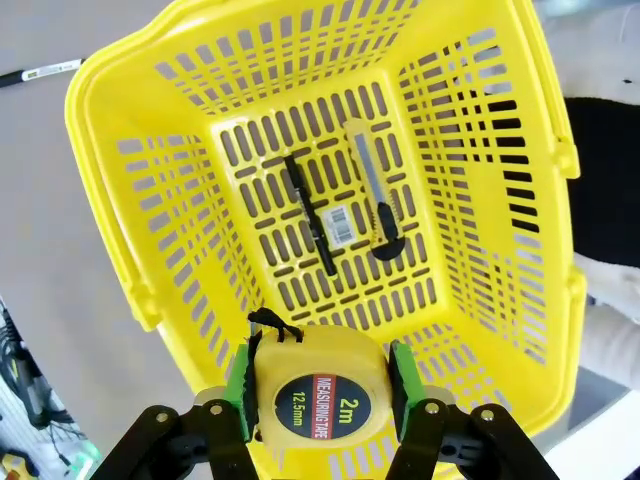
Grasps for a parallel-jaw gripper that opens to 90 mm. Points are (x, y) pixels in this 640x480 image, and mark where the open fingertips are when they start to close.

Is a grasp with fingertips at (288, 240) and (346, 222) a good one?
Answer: Yes

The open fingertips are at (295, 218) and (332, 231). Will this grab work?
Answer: No

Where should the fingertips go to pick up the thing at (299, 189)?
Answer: [[295, 225], [328, 212]]

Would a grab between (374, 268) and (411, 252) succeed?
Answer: No

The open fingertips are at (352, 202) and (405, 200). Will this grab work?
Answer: Yes

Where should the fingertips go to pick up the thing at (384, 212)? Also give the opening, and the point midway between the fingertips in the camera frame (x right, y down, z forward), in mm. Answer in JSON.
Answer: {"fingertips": [[352, 194], [397, 183]], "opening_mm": 47, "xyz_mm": [55, -58, 352]}

